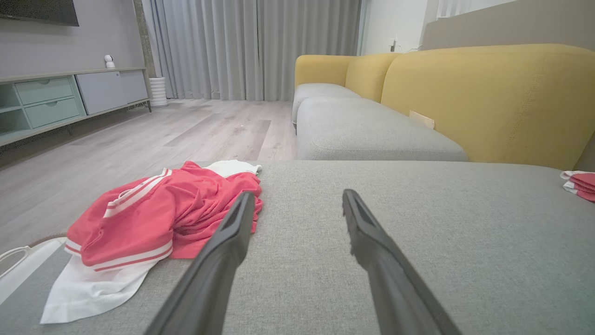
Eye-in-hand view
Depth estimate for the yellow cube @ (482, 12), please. This image doesn't seem to have a yellow cube in it.
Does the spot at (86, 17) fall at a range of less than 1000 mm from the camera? nope
